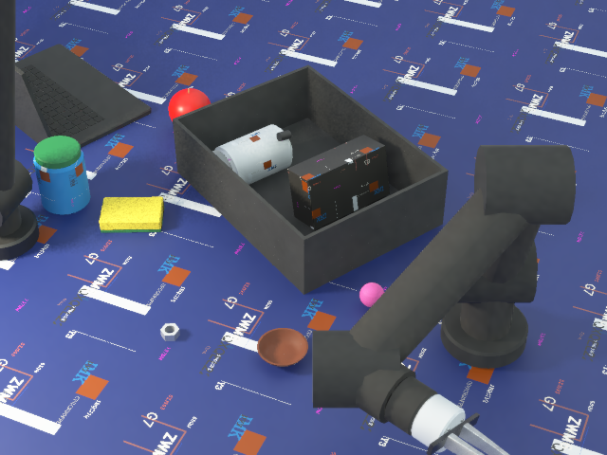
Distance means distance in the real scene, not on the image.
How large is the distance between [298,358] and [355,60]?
0.86 m

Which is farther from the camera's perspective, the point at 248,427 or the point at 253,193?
the point at 253,193

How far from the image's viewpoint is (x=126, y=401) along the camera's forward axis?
1.67m

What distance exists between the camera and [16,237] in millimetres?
1891

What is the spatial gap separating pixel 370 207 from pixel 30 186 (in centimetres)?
57.6

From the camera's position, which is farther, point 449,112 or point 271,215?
point 449,112

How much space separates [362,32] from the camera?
8.027 feet

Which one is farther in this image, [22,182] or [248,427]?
[22,182]

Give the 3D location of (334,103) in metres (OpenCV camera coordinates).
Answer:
(0.058, -0.231, 2.098)

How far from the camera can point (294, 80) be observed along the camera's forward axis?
2123 mm

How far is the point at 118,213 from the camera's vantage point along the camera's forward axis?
1.95m

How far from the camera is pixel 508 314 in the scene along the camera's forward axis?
1688 mm

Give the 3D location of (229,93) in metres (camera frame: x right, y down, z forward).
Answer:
(-0.149, -0.271, 2.272)

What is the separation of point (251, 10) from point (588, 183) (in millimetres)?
886

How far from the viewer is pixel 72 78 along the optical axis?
2293mm

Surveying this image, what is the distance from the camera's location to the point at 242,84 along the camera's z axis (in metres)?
2.29

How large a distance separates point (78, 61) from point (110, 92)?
14.1cm

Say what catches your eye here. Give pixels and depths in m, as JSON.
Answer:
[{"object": "box", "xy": [339, 181], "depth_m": 1.924}, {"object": "laptop", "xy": [70, 99], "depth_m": 2.236}]
